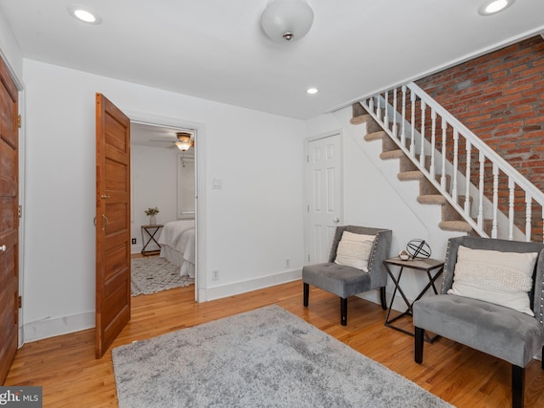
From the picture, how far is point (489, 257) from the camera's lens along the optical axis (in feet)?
6.41

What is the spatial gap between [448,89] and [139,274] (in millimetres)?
5015

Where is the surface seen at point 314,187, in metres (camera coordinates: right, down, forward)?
(0.62, -0.24, 4.10)

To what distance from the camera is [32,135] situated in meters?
2.51

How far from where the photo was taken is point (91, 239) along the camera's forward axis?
2745mm

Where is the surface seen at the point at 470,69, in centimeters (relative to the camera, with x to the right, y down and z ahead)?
(220, -149, 302)

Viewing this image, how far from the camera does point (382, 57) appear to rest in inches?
92.7

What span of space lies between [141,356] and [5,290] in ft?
3.31

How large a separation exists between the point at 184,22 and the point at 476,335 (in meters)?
2.75

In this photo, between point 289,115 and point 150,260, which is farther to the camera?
point 150,260

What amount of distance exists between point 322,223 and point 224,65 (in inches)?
94.0

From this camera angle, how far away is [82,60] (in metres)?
2.48

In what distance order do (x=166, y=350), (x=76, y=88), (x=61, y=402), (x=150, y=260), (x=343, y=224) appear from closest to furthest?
1. (x=61, y=402)
2. (x=166, y=350)
3. (x=76, y=88)
4. (x=343, y=224)
5. (x=150, y=260)

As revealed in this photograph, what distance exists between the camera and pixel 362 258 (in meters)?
2.91

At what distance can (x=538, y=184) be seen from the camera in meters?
2.58

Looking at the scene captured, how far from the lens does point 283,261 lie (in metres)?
4.09

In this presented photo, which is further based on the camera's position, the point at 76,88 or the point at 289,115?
the point at 289,115

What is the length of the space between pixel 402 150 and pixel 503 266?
1.48 metres

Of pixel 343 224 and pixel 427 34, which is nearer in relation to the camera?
pixel 427 34

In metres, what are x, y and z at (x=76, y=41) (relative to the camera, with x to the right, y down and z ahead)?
(-1.48, -1.23, 2.18)

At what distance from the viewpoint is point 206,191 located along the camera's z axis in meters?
3.40

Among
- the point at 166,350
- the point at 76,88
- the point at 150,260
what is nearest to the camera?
the point at 166,350

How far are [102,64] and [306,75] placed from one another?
1.84 metres
